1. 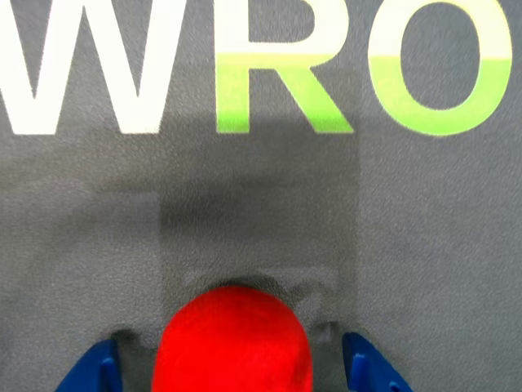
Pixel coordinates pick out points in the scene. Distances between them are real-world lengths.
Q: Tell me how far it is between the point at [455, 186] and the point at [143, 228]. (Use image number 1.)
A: ~92 mm
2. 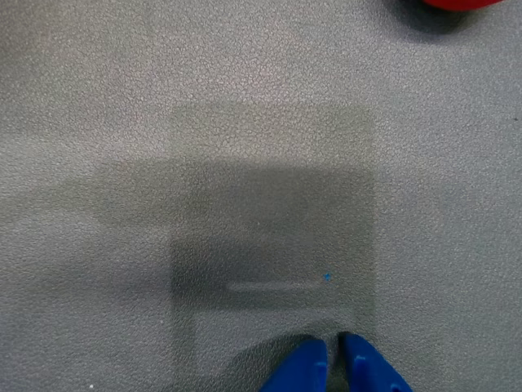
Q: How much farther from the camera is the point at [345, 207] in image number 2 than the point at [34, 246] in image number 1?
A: 26 mm
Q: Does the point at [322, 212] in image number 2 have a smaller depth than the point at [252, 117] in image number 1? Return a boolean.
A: false
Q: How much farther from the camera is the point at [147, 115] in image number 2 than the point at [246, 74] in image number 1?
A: 22 mm
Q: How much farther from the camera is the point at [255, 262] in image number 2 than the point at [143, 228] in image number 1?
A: 22 mm
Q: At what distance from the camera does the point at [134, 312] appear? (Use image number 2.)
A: ~99 mm
